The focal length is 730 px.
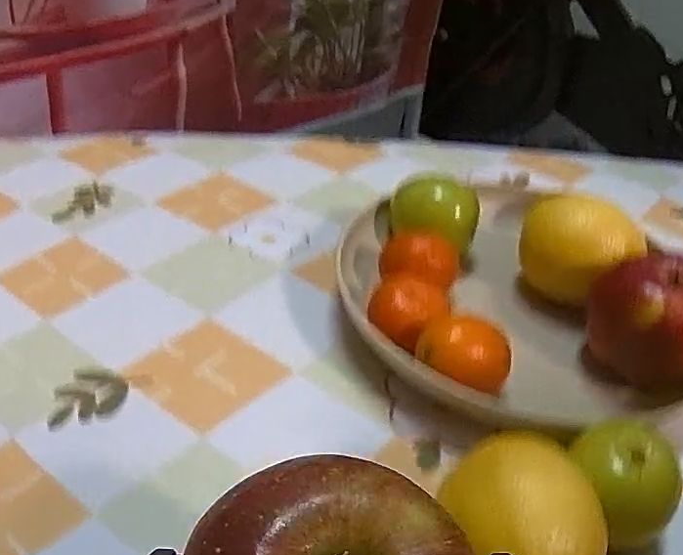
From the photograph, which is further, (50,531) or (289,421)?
(289,421)

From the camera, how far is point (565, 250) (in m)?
0.344

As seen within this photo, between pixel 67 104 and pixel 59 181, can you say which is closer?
pixel 59 181

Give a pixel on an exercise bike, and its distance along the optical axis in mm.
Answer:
(640,78), 1256 mm

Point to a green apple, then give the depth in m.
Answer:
(434, 214), 0.373 m

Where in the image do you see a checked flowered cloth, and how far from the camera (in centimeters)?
(2, 359), 31.3 centimeters

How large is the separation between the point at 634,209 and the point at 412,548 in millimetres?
419

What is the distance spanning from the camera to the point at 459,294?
37.1cm

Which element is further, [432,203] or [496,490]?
[432,203]

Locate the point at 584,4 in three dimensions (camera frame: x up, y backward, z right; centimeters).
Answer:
(53.2, -127.3, 45.6)

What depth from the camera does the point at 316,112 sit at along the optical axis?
124.8 cm

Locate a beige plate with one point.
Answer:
(500, 403)

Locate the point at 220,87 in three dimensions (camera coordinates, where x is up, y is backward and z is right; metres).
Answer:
(0.286, -1.057, -0.177)

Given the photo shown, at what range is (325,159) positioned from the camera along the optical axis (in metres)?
0.503

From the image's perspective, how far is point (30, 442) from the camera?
27.4cm

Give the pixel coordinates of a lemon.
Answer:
[578, 246]

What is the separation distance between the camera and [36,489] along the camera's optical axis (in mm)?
255

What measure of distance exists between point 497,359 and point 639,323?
66 millimetres

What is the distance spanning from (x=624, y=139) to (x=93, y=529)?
1.328m

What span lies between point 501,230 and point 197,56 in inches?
27.84

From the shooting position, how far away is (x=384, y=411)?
0.306m

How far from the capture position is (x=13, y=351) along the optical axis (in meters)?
0.317
